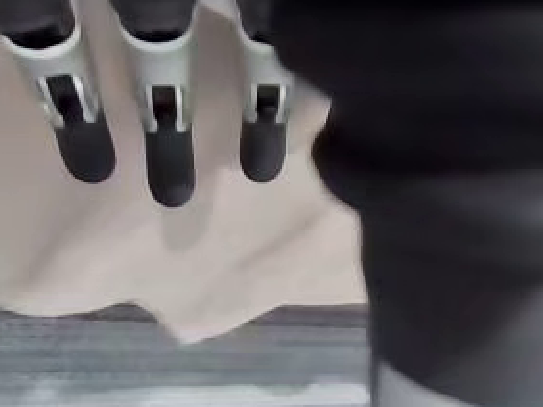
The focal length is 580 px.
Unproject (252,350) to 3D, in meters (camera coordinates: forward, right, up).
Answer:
(0.678, -0.023, -0.177)

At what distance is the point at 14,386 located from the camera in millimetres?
529

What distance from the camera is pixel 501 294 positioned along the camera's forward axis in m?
0.063

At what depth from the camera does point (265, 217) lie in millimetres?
279

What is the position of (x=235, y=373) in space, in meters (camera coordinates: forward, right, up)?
(0.656, -0.043, -0.199)

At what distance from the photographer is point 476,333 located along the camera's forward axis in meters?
0.066

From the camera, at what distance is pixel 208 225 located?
27.9cm

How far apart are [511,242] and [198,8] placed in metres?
0.150

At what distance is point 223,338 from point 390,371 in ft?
1.986

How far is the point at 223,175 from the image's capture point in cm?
25.5

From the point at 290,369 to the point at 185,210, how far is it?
0.475 metres

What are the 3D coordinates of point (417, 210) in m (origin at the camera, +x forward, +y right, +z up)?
(0.064, 0.015, -0.001)

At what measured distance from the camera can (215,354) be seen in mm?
652

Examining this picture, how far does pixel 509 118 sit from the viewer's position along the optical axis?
5.7cm

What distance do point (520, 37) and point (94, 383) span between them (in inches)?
23.18

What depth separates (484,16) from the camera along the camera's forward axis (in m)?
0.055
